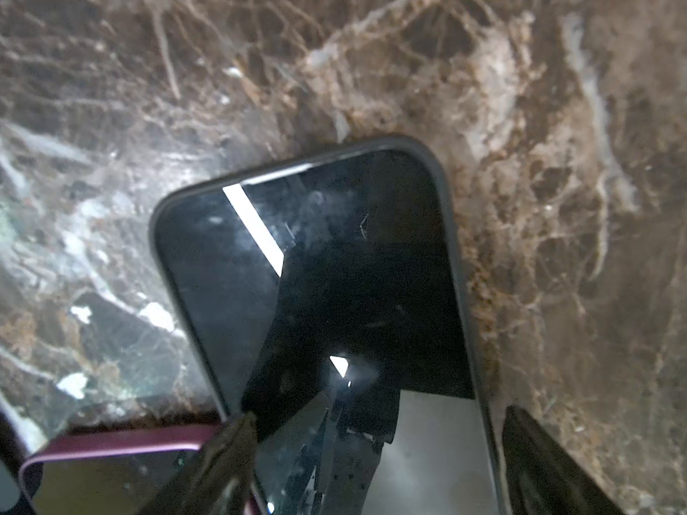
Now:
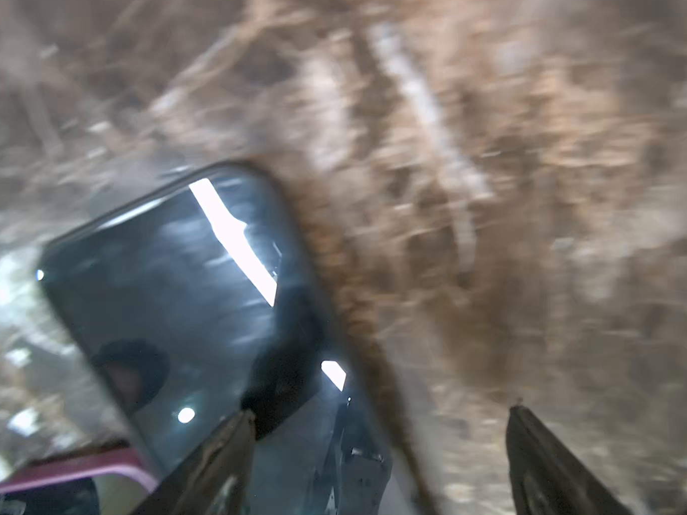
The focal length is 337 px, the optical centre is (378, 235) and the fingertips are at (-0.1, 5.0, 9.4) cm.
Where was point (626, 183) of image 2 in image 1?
out of view
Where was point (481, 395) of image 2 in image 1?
[576, 403]
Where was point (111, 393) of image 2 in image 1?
[199, 362]
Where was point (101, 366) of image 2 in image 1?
[195, 332]
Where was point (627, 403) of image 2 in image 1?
out of view
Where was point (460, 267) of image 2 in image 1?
[590, 276]
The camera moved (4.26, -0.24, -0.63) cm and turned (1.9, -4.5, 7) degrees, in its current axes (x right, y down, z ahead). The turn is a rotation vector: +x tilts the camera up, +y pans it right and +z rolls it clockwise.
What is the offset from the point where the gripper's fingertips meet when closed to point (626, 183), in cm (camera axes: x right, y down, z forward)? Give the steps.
Same point in image 1: out of view, so can't triangulate
Depth ~ 8.4 cm
Right of the camera = (x - centre x) * depth / focal length = (626 - 378) * 8.4 / 337 = 6.2 cm
Down from the camera = (y - centre y) * depth / focal length = (183 - 235) * 8.4 / 337 = -1.3 cm
Offset = (right, down, depth) - fingertips = (6.2, -1.3, 8.4) - (-0.1, 5.0, 9.4) = (6.3, -6.3, -1.0) cm
Is that point where the fingertips would close? no
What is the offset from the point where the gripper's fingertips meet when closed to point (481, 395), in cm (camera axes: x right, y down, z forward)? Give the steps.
Same point in image 1: (576, 403)
Lens distortion: small
Corrected for the turn = (576, 403) rotated by (-1.9, 4.5, -7) degrees = (639, 398)
Disparity in x = 639 - 481 = 158 px
Pixels from centre = 639 - 378 = 261 px
Depth = (focal length * move right - pixels from centre * move ahead) / disparity = (337 * 4.26 - 261 * (-0.63)) / 158 = (1435.62 - (-164.43)) / 158 = 1600.05 / 158 = 10.1 cm
Right of the camera ~ 3.1 cm
Down from the camera ~ 4.5 cm
Offset = (right, down, depth) - fingertips = (3.1, 4.5, 10.1) - (-0.1, 5.0, 9.4) = (3.2, -0.5, 0.7) cm
Is that point where the fingertips would close? maybe
